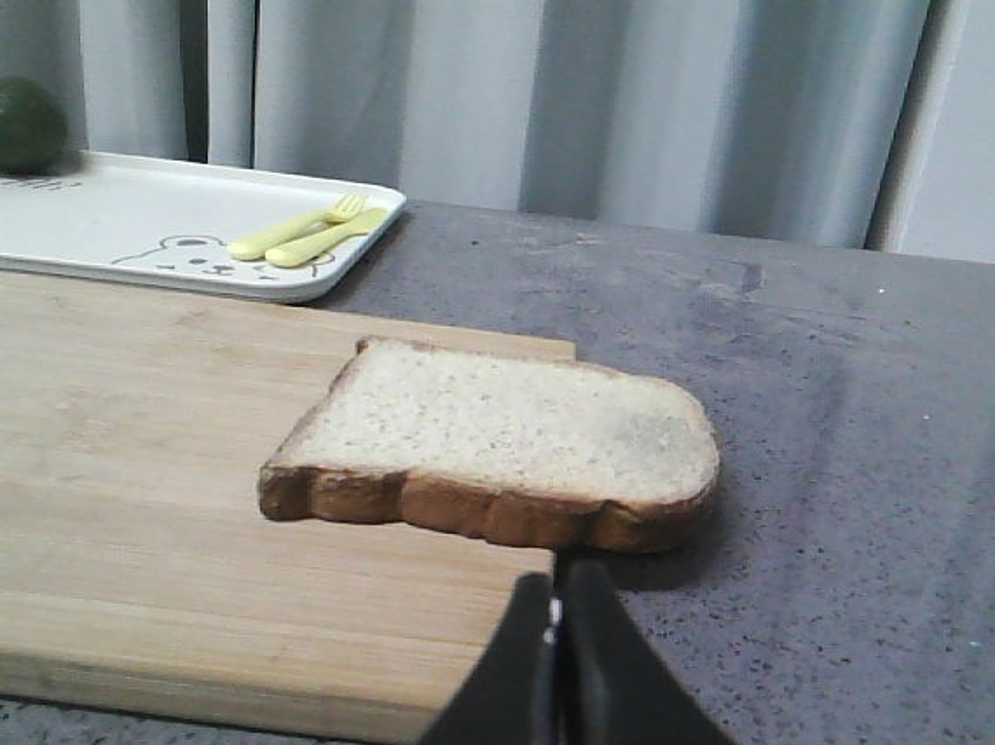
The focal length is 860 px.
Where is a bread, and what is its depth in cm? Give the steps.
Pixel: (507, 442)
Edges: (297, 425), (719, 472)
Span in pixels = √((719 − 297)² + (472 − 425)²) = 425 px
Actual span ≈ 13.6 cm
Distance = focal length × actual span ÷ span in pixels = 860 × 13.6 ÷ 425 = 27.5 cm
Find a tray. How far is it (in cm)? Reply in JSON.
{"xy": [124, 220], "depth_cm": 55.7}
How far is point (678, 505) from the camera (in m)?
0.26
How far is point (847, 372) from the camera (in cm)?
46.3
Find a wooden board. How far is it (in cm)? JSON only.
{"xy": [157, 505], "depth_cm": 25.7}
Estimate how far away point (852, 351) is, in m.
0.49
